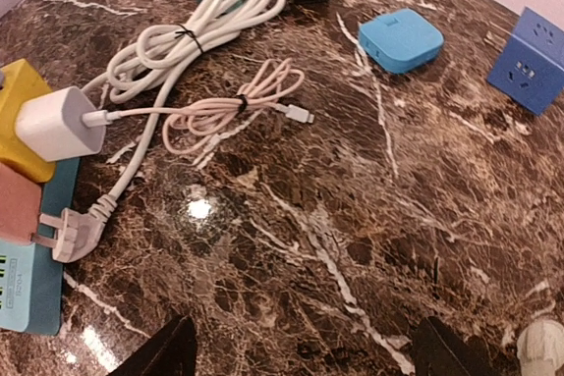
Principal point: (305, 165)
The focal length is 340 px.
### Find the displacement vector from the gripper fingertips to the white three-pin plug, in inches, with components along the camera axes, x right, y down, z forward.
(-5.7, -0.5, 3.1)

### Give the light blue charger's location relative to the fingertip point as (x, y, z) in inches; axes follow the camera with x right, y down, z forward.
(3.1, -6.1, 6.4)

